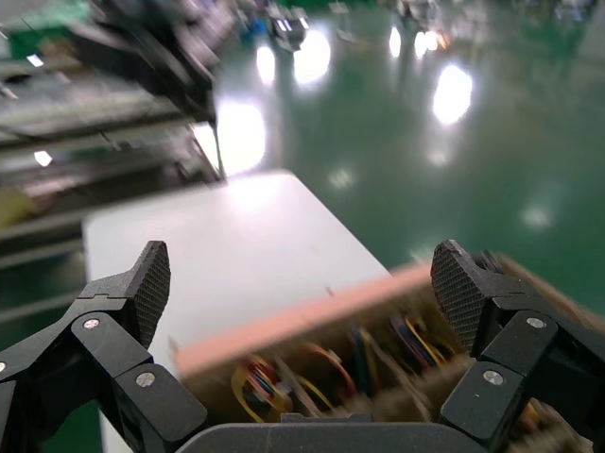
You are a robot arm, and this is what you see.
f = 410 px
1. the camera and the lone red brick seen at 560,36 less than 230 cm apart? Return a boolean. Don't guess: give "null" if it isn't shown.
null
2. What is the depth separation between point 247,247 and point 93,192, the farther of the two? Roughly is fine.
Something like 68 cm.
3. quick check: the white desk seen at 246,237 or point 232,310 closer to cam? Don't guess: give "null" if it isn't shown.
Pretty sure it's point 232,310.
